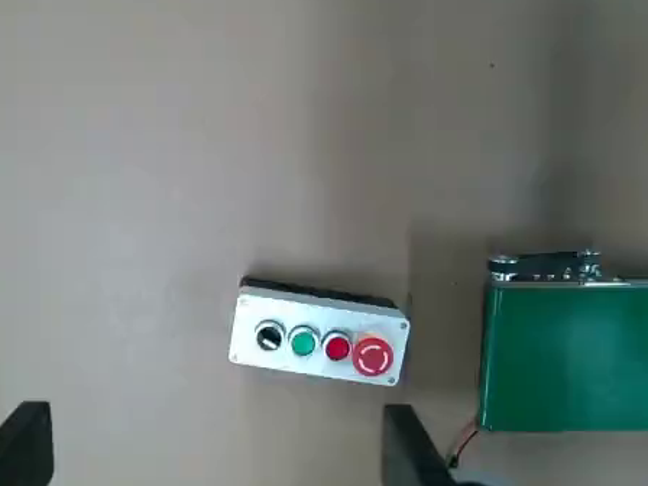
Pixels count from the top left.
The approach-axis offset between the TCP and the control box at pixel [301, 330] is 37.6 cm.
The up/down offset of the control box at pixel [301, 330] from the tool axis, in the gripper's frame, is 9.3 cm down.
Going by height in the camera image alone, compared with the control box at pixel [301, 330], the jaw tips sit lower.
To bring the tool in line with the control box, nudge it right.
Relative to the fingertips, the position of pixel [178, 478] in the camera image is lower.
